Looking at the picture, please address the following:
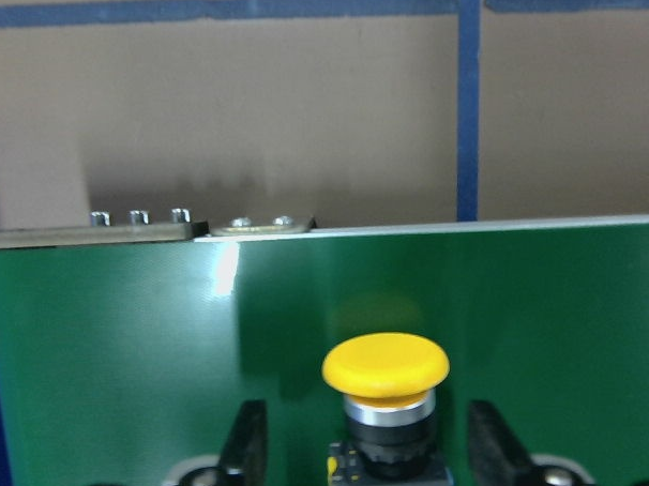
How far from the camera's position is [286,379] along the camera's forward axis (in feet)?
0.581

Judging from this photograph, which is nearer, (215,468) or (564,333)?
(215,468)

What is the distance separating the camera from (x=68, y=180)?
9.45 inches

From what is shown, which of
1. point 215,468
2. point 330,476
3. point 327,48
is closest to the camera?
point 215,468

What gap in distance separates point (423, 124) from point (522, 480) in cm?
16.4

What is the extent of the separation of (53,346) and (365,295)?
11.2cm

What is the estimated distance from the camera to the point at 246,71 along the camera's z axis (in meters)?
0.232

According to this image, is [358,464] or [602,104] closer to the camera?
[358,464]

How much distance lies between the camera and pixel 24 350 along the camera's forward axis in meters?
0.178

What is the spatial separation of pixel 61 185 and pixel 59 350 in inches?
3.77

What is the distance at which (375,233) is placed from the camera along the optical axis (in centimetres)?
17.0

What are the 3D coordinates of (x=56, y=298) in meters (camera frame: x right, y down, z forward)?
(-0.094, 0.019, 0.176)

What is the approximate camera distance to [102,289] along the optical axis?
0.175 meters

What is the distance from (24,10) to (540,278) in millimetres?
251

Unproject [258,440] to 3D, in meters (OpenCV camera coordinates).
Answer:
(-0.018, 0.055, 0.139)

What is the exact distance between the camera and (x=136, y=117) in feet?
0.772

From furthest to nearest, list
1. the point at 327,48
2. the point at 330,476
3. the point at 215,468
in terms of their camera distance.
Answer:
1. the point at 327,48
2. the point at 330,476
3. the point at 215,468

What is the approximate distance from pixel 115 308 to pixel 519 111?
7.62 inches

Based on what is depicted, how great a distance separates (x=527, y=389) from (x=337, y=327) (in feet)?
0.234

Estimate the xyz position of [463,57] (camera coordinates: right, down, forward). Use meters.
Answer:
(0.064, -0.086, 0.228)

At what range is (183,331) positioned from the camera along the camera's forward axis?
17.6 cm

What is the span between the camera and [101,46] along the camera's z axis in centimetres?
23.1
